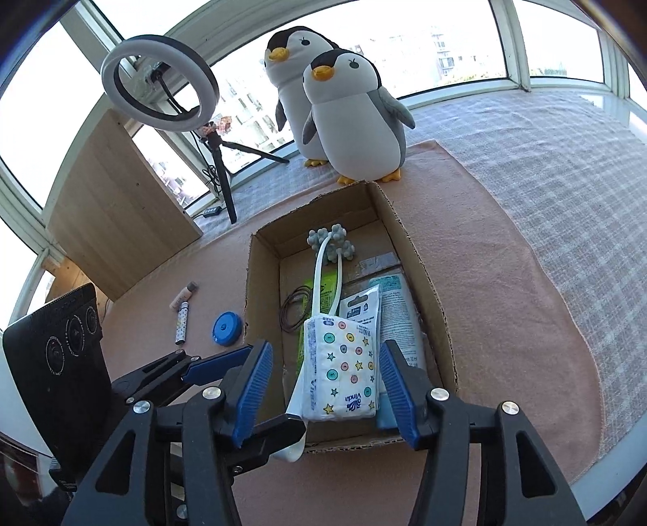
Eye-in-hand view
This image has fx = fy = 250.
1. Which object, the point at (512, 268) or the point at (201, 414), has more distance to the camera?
My answer is the point at (512, 268).
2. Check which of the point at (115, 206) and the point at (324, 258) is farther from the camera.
I'd go with the point at (115, 206).
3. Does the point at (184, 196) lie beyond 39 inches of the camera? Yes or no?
No.
